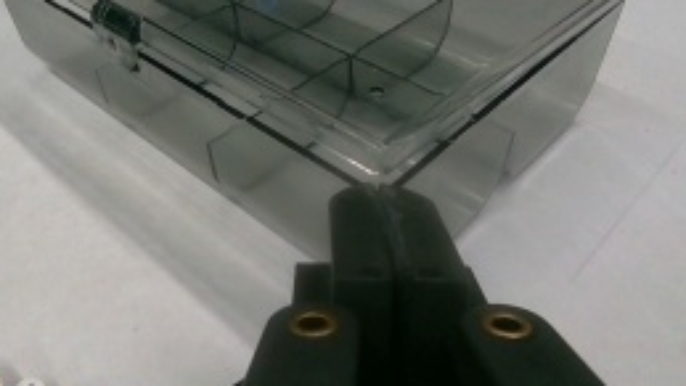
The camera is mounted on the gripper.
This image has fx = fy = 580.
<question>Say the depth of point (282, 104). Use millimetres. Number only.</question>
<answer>131</answer>
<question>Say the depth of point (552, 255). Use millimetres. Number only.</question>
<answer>164</answer>
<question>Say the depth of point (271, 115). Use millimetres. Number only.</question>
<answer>133</answer>
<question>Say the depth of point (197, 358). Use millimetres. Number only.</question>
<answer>140</answer>
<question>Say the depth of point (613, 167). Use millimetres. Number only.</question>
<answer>191</answer>
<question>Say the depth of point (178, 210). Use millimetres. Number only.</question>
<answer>178</answer>
